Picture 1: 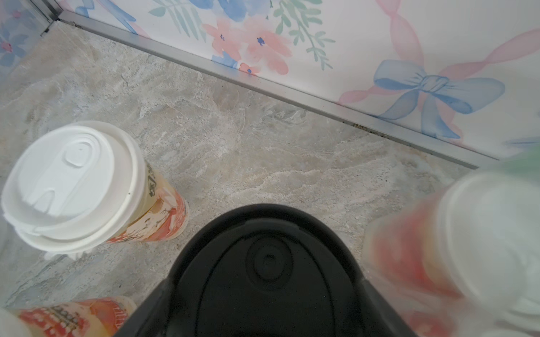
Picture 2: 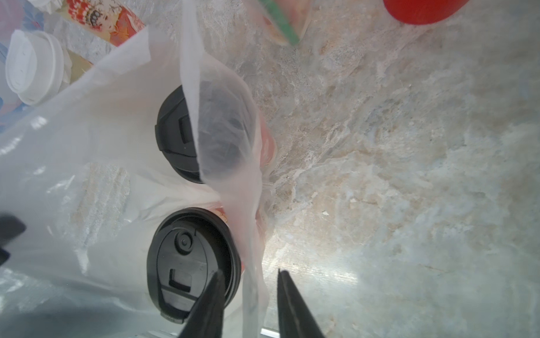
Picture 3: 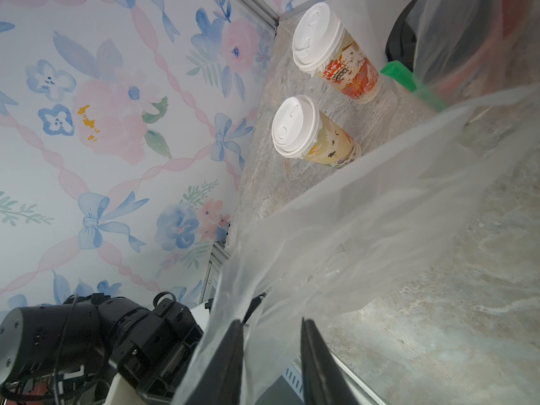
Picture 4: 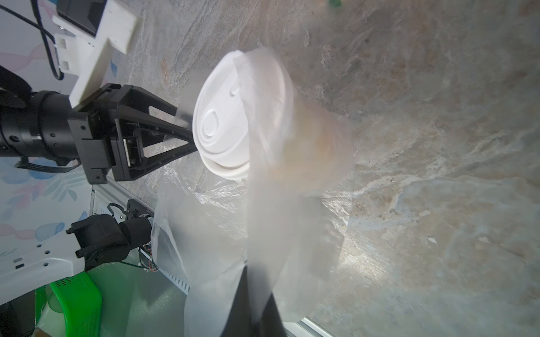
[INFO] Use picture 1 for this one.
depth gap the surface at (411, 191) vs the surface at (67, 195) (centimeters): 18.7
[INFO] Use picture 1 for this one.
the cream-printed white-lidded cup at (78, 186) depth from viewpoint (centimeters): 16.1
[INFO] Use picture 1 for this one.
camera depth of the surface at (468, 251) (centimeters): 15.1
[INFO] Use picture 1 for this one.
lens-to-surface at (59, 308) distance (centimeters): 20.0
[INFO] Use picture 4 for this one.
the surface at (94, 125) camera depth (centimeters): 16.0
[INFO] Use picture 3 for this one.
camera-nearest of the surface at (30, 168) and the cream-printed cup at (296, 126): cream-printed cup at (296, 126)
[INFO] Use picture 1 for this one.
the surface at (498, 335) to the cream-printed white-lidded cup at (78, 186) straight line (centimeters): 26.4
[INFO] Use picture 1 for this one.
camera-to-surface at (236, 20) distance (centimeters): 33.7
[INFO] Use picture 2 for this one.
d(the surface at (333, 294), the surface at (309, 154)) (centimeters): 19.8
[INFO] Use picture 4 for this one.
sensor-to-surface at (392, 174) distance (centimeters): 24.3
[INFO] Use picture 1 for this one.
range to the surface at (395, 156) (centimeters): 36.1
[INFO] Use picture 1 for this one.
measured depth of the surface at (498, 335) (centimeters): 13.9
